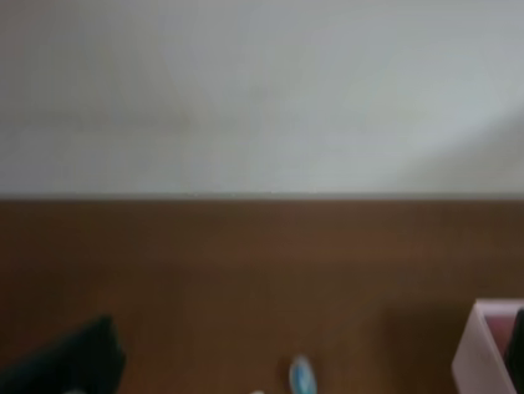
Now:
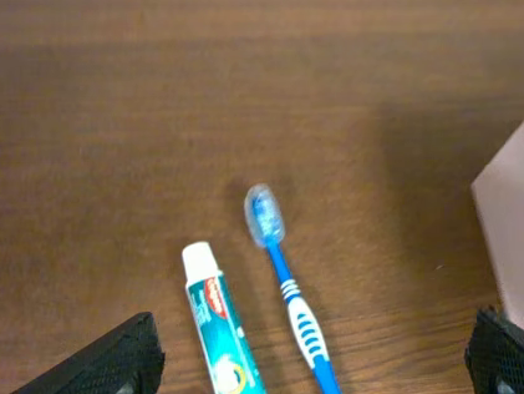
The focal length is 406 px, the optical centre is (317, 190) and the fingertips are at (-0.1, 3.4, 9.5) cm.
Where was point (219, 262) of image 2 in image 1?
out of view
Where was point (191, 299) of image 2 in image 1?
out of view
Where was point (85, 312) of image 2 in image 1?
out of view
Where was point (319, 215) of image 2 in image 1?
[342, 385]
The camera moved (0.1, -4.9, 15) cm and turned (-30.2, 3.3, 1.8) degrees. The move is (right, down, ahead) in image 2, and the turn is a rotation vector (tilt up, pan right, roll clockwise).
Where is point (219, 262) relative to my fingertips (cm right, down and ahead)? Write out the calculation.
In image 1: out of view, so can't triangulate
Depth ≈ 25.3 cm
Right of the camera = (x - centre x) × depth / focal length = (219 - 317) × 25.3 / 406 = -6.1 cm
Down from the camera = (y - centre y) × depth / focal length = (262 - 190) × 25.3 / 406 = 4.5 cm
Offset = (right, down, depth) - fingertips = (-6.1, 4.5, 25.3) - (-0.1, 3.4, 9.5) = (-6.0, 1.1, 15.8) cm
Between the fingers? no
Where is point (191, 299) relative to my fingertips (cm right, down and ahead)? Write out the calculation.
In image 1: out of view, so can't triangulate
Depth ≈ 22.5 cm
Right of the camera = (x - centre x) × depth / focal length = (191 - 317) × 22.5 / 406 = -7.0 cm
Down from the camera = (y - centre y) × depth / focal length = (299 - 190) × 22.5 / 406 = 6.0 cm
Offset = (right, down, depth) - fingertips = (-7.0, 6.0, 22.5) - (-0.1, 3.4, 9.5) = (-6.9, 2.6, 13.0) cm
Between the fingers? no
